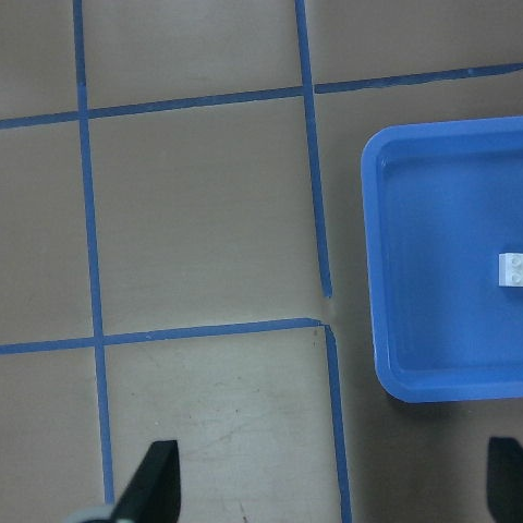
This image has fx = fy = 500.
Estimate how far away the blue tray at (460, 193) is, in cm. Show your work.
True size ≈ 26.3 cm
Edges: (500, 119), (517, 396)
Size in the image = √((517 − 500)² + (396 − 119)²) = 278 px
Distance from the camera = focal length × true size / size in the image = 500 × 26.3 / 278 = 47.3 cm
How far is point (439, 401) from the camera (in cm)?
50.3
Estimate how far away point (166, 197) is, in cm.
52.8
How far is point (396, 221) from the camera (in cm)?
51.4
